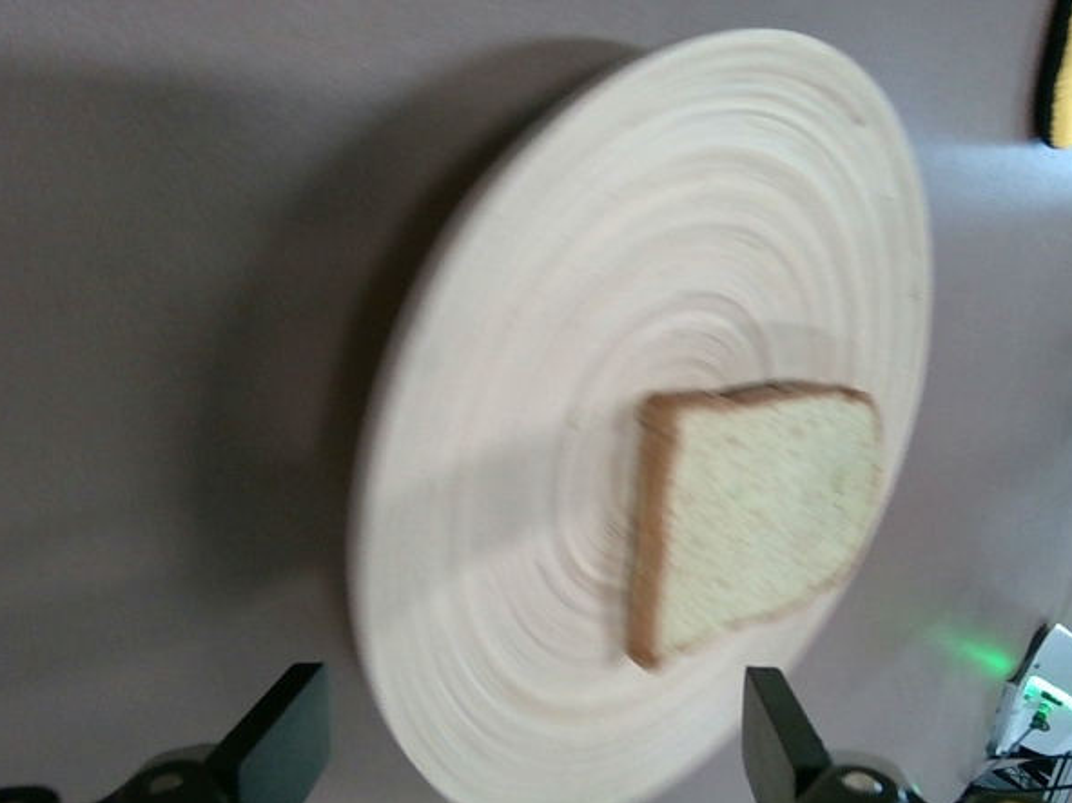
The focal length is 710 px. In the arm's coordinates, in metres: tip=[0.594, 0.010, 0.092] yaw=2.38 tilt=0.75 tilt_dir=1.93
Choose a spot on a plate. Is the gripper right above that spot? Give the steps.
Plate: at (710, 222)
Spot straight below the gripper: (396, 580)
Error right in the image ≈ 0.143 m
Error up in the image ≈ 0.095 m
Image right, in the arm's axes = (cos(yaw), sin(yaw)) = (cos(2.38), sin(2.38)) = (-0.724, 0.690)
Image up, in the arm's axes = (-sin(yaw), cos(yaw)) = (-0.690, -0.724)
Move = error right × image right + error up × image up = 0.143 × (-0.724, 0.690) + 0.095 × (-0.690, -0.724) = (-0.169, 0.030) m
Target = tip + move = (0.594, 0.010) + (-0.169, 0.030) = (0.425, 0.040) m
Distance to move = √((-0.169)² + 0.030²) = 0.172 m
Lined up (within 0.02 m)? 0.172 ≥ 0.02, so no
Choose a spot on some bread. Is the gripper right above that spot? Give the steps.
Bread: at (759, 506)
Spot straight below the gripper: (396, 580)
Error right in the image ≈ 0.166 m
Error up in the image ≈ -0.028 m, ignoring height (the point only appears above the landing spot because of the viewpoint)
Image right, in the arm's axes = (cos(yaw), sin(yaw)) = (cos(2.38), sin(2.38)) = (-0.724, 0.690)
Image up, in the arm's axes = (-sin(yaw), cos(yaw)) = (-0.690, -0.724)
Move = error right × image right + error up × image up = 0.166 × (-0.724, 0.690) + (-0.028) × (-0.690, -0.724) = (-0.101, 0.135) m
Target = tip + move = (0.594, 0.010) + (-0.101, 0.135) = (0.493, 0.145) m
Distance to move = √((-0.101)² + 0.135²) = 0.169 m
Lined up (within 0.02 m)? 0.169 ≥ 0.02, so no
